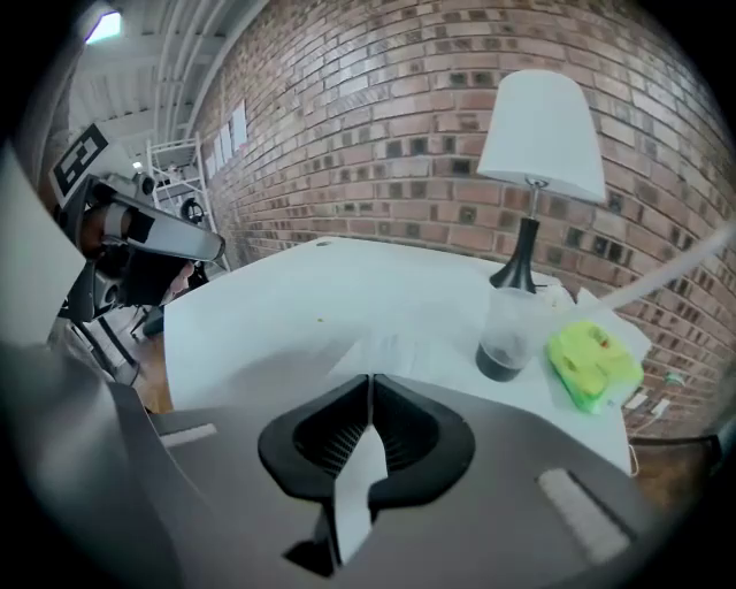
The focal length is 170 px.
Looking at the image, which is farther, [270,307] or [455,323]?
[270,307]

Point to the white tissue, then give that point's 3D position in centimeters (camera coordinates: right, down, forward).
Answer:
(397,345), at (3.3, 6.5, 19.8)

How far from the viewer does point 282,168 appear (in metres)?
0.667

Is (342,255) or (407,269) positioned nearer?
(407,269)

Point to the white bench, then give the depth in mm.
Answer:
(276, 304), 281 mm

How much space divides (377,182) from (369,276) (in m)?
0.335

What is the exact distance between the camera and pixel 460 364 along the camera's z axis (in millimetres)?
167

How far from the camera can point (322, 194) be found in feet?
2.041

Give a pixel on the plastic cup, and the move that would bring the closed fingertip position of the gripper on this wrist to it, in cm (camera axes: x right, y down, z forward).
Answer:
(501, 341), offset (12.2, -0.9, 1.9)

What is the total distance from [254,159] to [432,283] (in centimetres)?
114.8

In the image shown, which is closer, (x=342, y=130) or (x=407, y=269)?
(x=407, y=269)

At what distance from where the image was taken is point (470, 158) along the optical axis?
32.7cm

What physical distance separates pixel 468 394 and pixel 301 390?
0.161 meters

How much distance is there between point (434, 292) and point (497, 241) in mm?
273

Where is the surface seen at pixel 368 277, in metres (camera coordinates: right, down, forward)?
(-0.002, -0.025, 0.347)

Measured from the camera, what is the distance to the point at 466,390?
5.52 inches

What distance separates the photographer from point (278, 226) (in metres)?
0.873

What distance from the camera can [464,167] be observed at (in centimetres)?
34.6

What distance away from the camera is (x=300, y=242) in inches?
32.48

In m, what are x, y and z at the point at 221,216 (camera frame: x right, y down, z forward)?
(-1.534, -0.760, 1.392)
